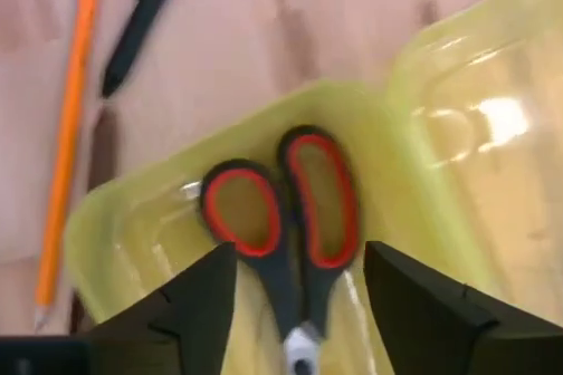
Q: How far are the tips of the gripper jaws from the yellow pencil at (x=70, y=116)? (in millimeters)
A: roughly 136 mm
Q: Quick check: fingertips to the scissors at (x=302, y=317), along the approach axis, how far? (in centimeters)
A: roughly 5.0 cm
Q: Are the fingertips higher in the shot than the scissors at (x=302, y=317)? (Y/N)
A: Y
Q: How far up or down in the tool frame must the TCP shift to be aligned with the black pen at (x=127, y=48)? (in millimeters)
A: 63 mm up
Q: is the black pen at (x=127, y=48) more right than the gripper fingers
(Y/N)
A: N
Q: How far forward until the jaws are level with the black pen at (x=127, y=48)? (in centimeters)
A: roughly 8.7 cm
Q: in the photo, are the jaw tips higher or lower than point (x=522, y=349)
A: higher
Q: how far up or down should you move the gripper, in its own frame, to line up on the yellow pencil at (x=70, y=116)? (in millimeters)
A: 33 mm up
